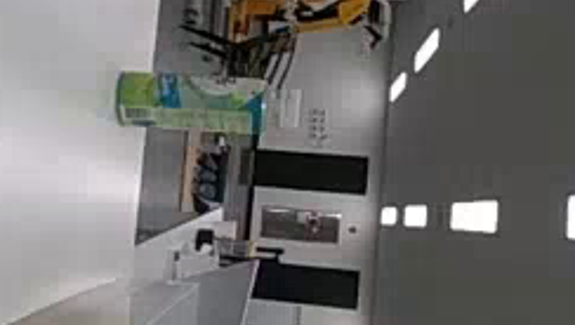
Prompt: between the point at (529, 5) and the point at (93, 302) which is further from camera
Response: I think the point at (529, 5).

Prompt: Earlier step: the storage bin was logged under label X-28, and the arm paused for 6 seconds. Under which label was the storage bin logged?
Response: X-28

Prompt: How far does the dim gray ceiling seen at (521, 76) lie from the point of view of this shot (feet)? A rough figure will do.
Response: Roughly 15 ft from the viewpoint.

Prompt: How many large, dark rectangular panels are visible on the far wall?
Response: There are two large, dark rectangular panels on the far wall.

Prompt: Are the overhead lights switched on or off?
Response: Switched on

Prompt: Any idea how far the point at (493, 71) is from the dim gray ceiling seen at (521, 76) (feet)? A rough figure will do.
Response: That's roughly 2 ft.

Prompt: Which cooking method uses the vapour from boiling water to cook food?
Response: Steaming

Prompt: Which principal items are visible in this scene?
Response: A green cylindrical canister, a white surface, yellow machinery, a pale wall with dark panels and a grey ceiling with lights are visible.

